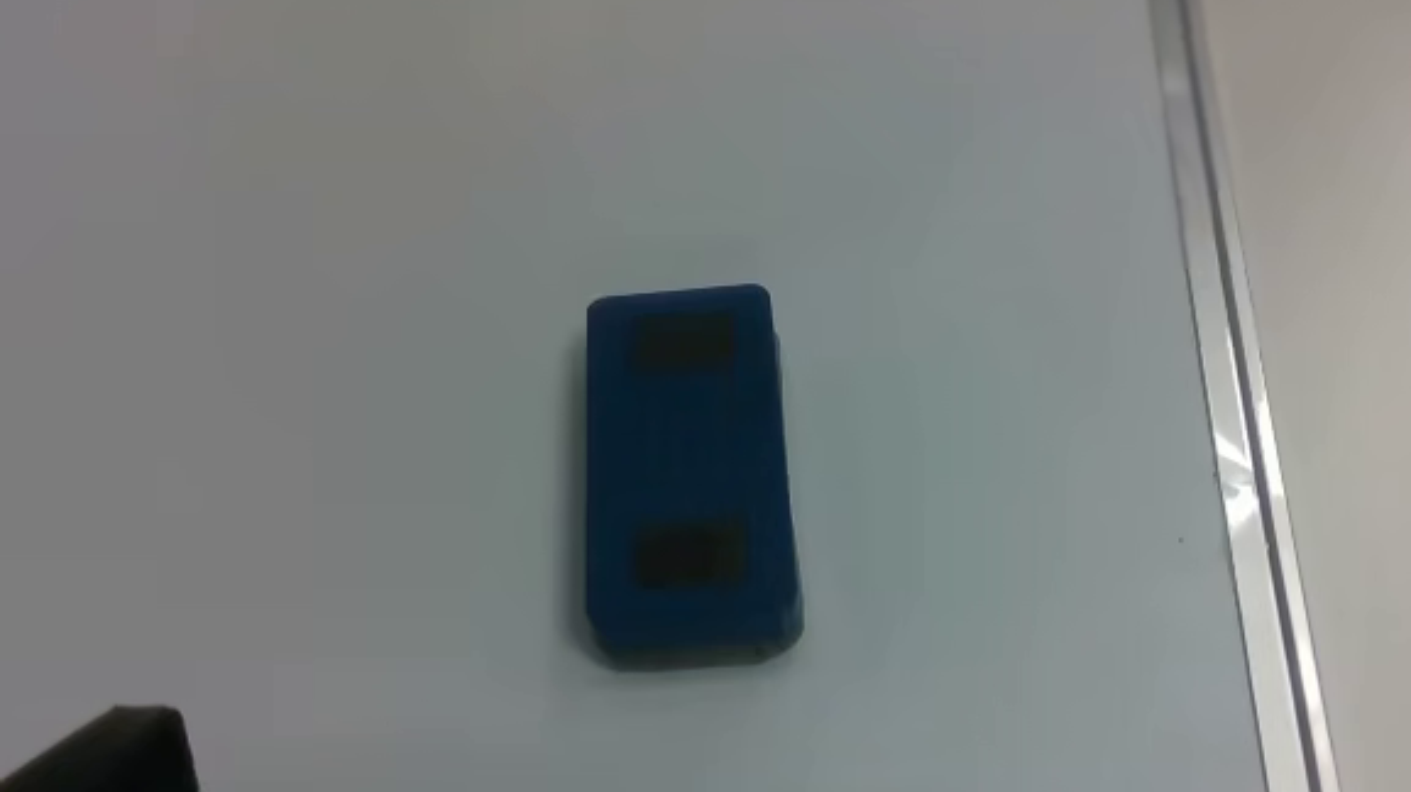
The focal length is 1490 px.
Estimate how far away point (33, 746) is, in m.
0.384
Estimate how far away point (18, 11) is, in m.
0.560
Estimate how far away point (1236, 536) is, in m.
0.421
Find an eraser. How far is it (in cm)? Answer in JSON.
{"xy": [690, 470], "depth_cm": 39.9}
